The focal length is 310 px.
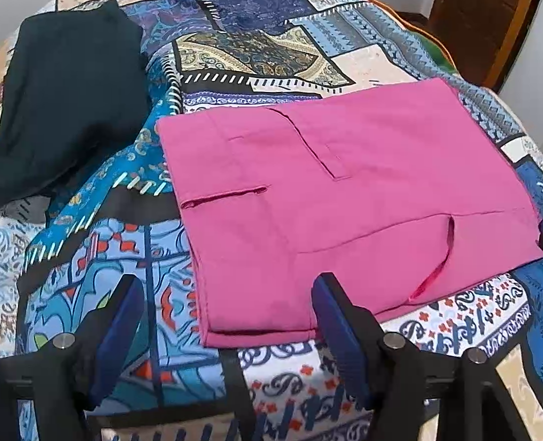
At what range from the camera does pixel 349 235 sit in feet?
0.491

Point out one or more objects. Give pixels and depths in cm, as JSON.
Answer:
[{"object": "dark garment", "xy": [65, 100], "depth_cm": 25.9}, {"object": "pink pants", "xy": [350, 200], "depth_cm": 17.6}, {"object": "patchwork bedspread", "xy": [145, 260], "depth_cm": 15.4}]

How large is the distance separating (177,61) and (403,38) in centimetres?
39.1

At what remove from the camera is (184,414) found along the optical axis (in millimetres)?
97

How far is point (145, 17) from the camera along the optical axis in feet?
1.559

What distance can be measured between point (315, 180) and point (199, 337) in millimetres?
115

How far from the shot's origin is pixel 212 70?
1.036 feet

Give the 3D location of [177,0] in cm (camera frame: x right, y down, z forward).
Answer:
(-17.7, -45.2, 49.3)

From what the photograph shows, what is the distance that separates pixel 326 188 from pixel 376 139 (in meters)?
0.091

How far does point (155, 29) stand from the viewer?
47.8 cm

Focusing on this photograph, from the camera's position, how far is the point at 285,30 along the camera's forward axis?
1.549ft

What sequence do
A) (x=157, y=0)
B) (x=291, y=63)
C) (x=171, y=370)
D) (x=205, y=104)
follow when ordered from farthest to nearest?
(x=157, y=0), (x=291, y=63), (x=205, y=104), (x=171, y=370)

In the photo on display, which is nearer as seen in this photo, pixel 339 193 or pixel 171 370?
pixel 171 370

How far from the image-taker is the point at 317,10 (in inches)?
19.28

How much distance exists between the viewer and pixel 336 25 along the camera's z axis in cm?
46.7

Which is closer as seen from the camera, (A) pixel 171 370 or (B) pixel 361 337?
(B) pixel 361 337

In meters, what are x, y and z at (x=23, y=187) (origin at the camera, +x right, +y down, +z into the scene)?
(-0.257, -0.031, 0.244)

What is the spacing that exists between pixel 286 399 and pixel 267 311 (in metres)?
0.036
